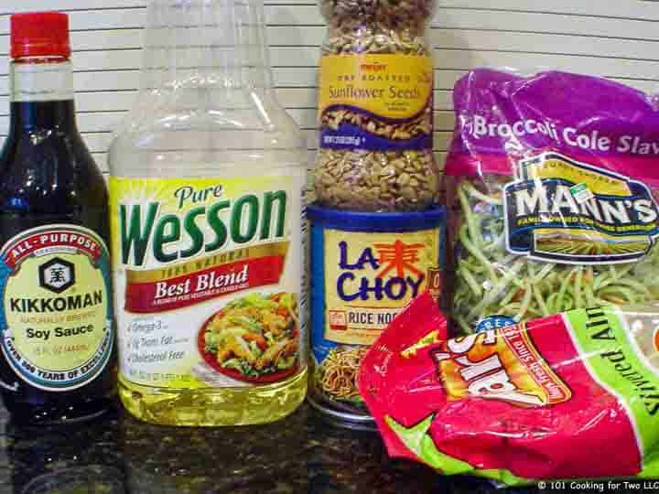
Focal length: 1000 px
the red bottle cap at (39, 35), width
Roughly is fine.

3 centimetres

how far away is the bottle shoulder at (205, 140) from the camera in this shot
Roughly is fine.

60 centimetres

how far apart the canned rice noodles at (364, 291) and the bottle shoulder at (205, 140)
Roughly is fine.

14 centimetres

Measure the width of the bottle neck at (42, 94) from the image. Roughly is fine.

3 centimetres

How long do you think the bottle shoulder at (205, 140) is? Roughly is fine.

12 centimetres

